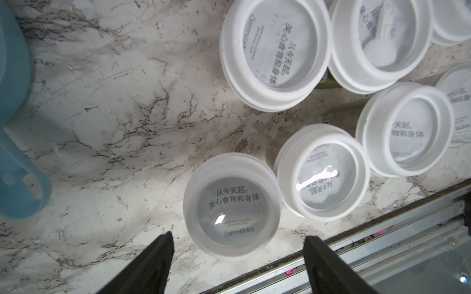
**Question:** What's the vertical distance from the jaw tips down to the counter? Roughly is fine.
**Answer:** approx. 9 centimetres

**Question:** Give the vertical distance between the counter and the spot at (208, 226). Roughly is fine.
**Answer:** approx. 8 centimetres

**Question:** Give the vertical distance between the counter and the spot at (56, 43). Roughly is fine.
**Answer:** approx. 0 centimetres

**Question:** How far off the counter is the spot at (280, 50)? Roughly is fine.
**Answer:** approx. 7 centimetres

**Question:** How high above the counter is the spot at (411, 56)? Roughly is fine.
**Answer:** approx. 8 centimetres

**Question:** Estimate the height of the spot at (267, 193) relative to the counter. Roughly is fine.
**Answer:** approx. 9 centimetres

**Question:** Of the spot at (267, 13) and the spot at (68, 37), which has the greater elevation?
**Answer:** the spot at (267, 13)

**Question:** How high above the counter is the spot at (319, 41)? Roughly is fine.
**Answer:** approx. 8 centimetres

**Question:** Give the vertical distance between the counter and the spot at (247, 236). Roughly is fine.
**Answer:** approx. 8 centimetres

